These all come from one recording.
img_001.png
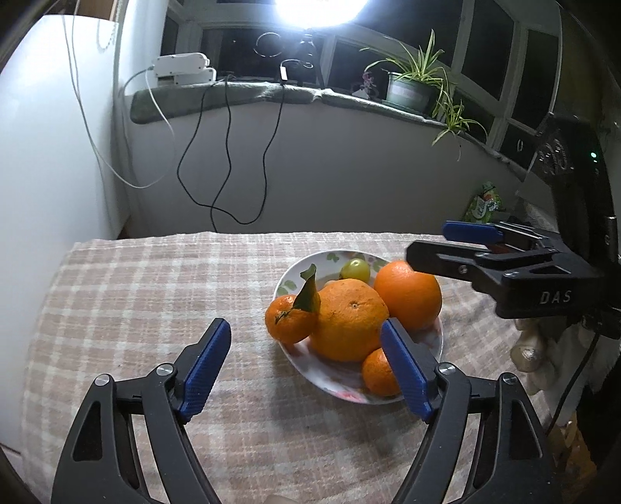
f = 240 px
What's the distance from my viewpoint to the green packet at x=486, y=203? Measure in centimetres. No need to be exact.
70
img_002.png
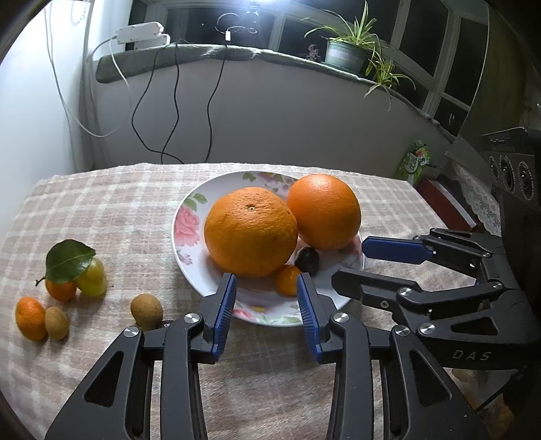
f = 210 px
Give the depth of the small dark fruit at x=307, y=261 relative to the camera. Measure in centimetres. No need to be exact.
17
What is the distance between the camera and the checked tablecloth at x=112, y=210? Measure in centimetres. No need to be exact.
20
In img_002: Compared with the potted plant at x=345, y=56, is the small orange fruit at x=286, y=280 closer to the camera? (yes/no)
Yes.
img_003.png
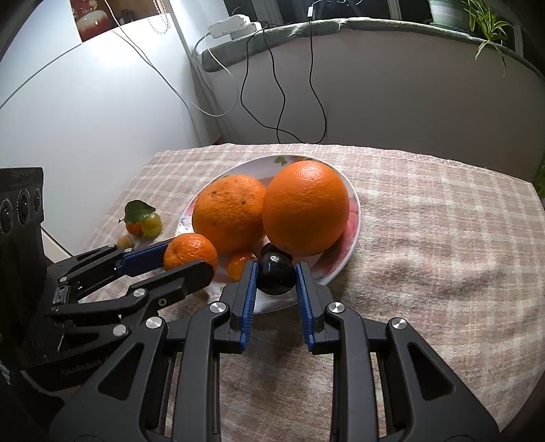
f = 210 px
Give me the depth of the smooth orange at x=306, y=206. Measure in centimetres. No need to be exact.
13
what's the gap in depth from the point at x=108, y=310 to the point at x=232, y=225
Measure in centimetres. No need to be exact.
9
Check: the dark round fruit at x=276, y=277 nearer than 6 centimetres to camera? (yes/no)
No.
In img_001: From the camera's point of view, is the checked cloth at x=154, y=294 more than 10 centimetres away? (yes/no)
Yes.
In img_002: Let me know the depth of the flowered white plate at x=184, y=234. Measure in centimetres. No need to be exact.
16
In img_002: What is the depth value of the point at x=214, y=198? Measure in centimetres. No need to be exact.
21
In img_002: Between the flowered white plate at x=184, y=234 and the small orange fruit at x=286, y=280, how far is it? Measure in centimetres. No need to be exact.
9
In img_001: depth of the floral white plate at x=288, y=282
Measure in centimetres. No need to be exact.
24
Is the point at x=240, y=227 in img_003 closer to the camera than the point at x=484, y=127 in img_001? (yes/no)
Yes.
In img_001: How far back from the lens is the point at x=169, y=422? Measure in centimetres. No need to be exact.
5
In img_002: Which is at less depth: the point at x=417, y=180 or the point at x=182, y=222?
point at x=182, y=222
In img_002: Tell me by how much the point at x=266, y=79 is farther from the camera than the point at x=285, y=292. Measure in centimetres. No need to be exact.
29
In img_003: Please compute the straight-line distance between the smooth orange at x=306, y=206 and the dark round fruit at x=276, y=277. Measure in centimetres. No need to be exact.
5
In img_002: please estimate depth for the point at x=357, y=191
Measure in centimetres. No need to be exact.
33
